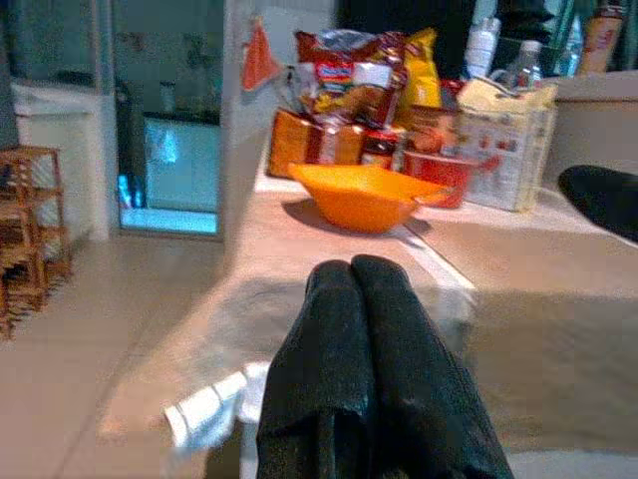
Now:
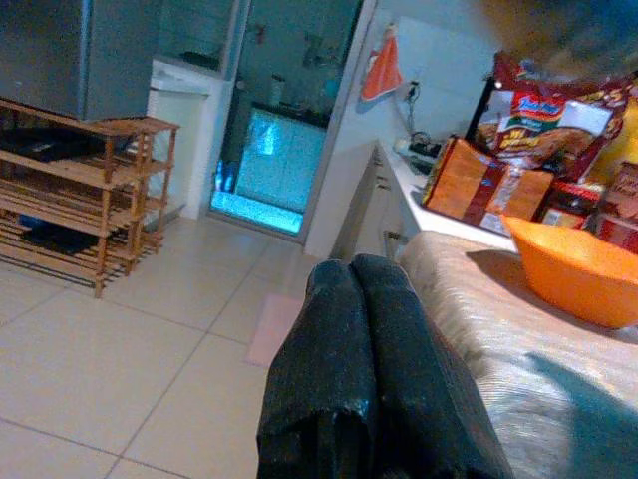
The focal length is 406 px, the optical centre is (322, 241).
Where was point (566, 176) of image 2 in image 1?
[376, 125]
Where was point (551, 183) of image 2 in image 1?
[363, 133]
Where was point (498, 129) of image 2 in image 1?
[310, 95]
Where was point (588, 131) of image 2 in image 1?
[378, 85]
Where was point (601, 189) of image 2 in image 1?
[404, 131]
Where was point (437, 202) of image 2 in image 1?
[276, 168]
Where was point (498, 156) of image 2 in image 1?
[316, 118]
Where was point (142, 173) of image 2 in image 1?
[27, 203]
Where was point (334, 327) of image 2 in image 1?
on the gripper
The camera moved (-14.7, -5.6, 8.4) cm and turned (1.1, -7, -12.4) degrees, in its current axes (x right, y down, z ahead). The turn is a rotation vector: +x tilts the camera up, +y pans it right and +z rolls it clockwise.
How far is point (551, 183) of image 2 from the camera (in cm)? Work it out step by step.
Match in image 1: (363, 133)
Lens distortion: small
With the camera's turn undone = (363, 133) rotated by (-1.1, 7, 12.4) degrees = (435, 156)
Disparity in x = 435 - 551 = -116 px
Pixels from centre = 435 - 322 = 113 px
Depth = (focal length * move right - pixels from centre * move ahead) / disparity = (406 * (-14.7) - 113 * 8.4) / (-116) = (-5968.2 - 949.2) / (-116) = -6917.4 / (-116) = 59.6 cm
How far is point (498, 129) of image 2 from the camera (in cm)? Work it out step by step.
Match in image 1: (310, 95)
Lens distortion: small
With the camera's turn undone = (310, 95) rotated by (-1.1, 7, 12.4) degrees = (390, 109)
Disparity in x = 390 - 498 = -108 px
Pixels from centre = 390 - 322 = 68 px
Depth = (focal length * move right - pixels from centre * move ahead) / disparity = (406 * (-14.7) - 68 * 8.4) / (-108) = (-5968.2 - 571.2) / (-108) = -6539.4 / (-108) = 60.5 cm
